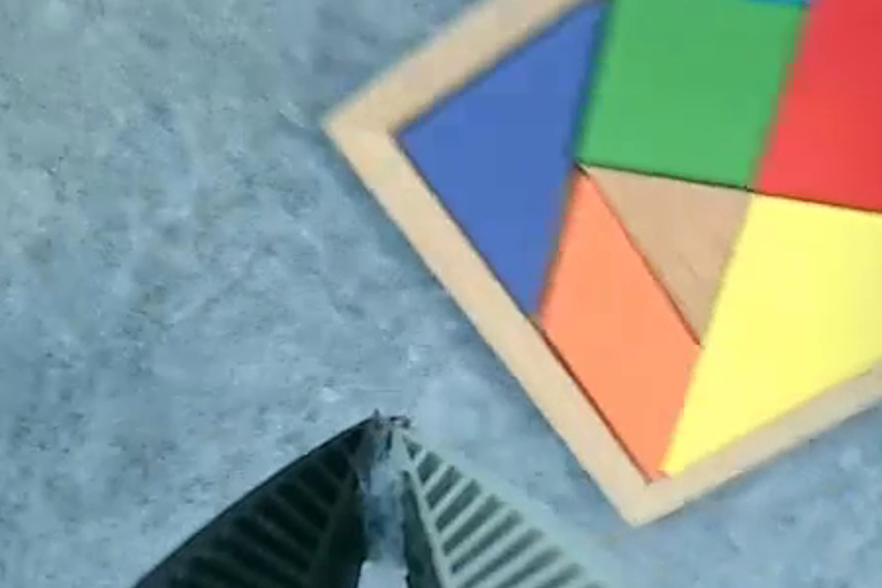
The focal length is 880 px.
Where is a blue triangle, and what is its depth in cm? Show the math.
Pixel: (492, 147)
Endpoints: (412, 124), (574, 157)
Span in pixels = sqrt((574 - 412)**2 + (157 - 124)**2) = 165 px
Actual span ~ 3.2 cm
Distance from the camera = focal length * actual span / span in pixels = 880 * 3.2 / 165 = 17.1 cm
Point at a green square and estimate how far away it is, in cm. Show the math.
Pixel: (692, 59)
Endpoints: (598, 68), (776, 98)
Span in pixels = sqrt((776 - 598)**2 + (98 - 68)**2) = 181 px
Actual span ~ 3.4 cm
Distance from the camera = focal length * actual span / span in pixels = 880 * 3.4 / 181 = 16.5 cm
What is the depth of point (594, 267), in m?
0.18
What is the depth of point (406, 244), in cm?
19.1
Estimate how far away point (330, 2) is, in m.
0.17
